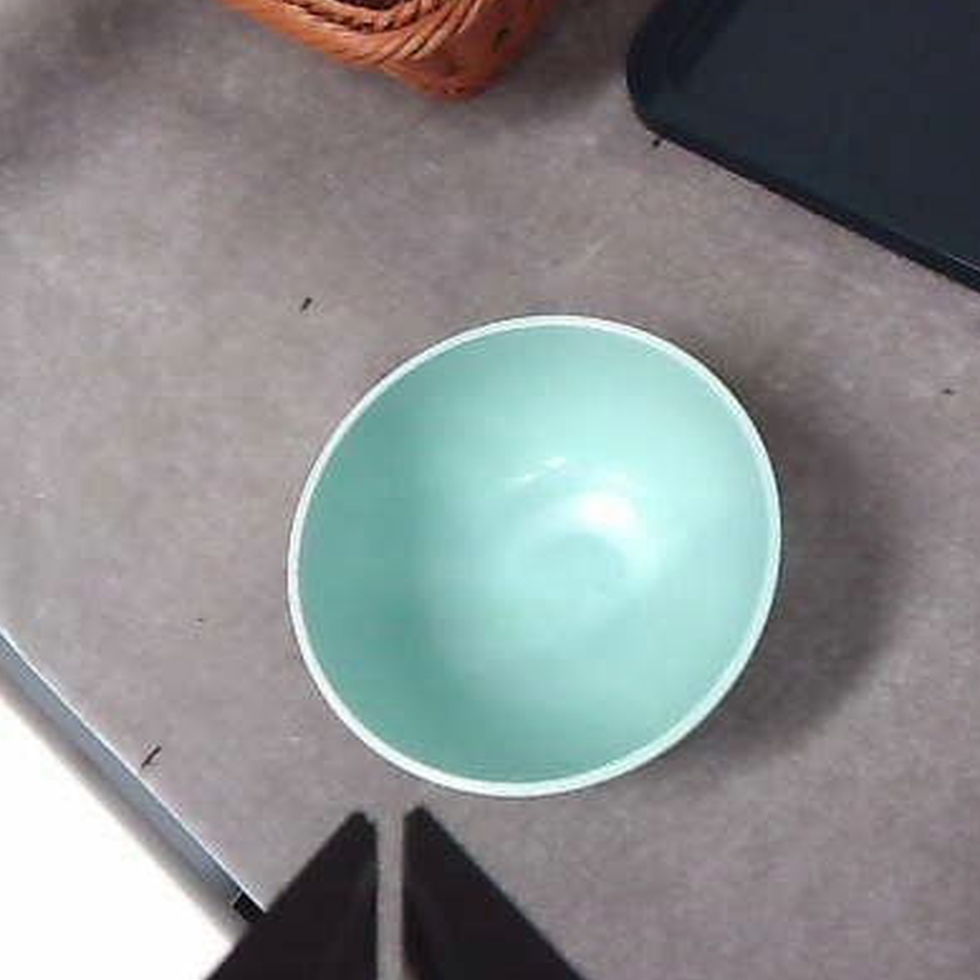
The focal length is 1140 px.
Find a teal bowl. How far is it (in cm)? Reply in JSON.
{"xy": [536, 554], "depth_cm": 32.4}
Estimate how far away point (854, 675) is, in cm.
28.8
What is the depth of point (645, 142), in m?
0.354
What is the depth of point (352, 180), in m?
0.390
